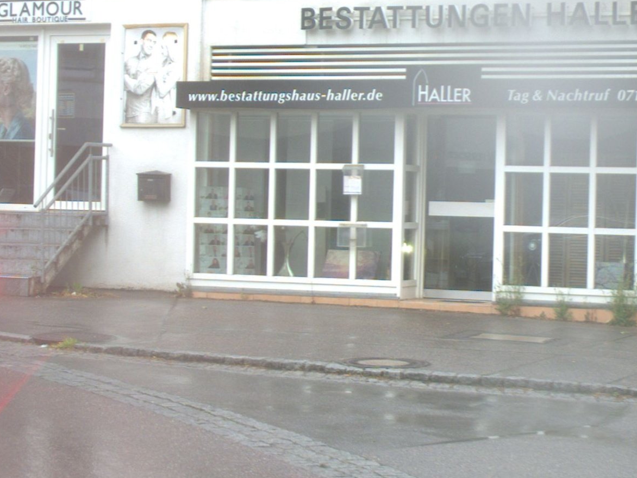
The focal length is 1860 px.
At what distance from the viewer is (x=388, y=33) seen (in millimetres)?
21820

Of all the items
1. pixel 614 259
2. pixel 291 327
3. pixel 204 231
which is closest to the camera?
pixel 291 327

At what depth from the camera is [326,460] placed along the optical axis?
10.8m

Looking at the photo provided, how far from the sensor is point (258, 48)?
2277 centimetres

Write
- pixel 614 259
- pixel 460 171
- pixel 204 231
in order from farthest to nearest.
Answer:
pixel 460 171 > pixel 204 231 > pixel 614 259

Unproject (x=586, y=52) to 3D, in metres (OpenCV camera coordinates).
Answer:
(3.11, -2.15, 21.55)

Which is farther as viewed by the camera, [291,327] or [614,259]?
[614,259]

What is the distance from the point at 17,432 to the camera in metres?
11.1

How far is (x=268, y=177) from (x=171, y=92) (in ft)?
5.23

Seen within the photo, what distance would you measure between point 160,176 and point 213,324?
4.55 m

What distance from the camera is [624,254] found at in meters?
21.0

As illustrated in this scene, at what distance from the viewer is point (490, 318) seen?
66.5 feet

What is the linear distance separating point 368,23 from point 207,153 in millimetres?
2500

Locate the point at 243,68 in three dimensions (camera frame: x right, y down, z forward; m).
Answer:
(-0.92, -2.08, 22.88)

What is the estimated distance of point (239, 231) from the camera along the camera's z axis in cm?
2241

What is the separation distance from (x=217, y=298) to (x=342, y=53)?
3296 mm

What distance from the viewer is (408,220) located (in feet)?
69.6

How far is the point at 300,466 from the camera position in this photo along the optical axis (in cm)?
1057

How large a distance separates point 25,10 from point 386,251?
18.7ft

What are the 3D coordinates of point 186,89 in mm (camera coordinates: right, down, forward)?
(-1626, -1811, 22833)

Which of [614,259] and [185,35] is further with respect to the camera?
[185,35]

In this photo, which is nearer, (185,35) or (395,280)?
(395,280)

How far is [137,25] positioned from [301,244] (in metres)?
3.47
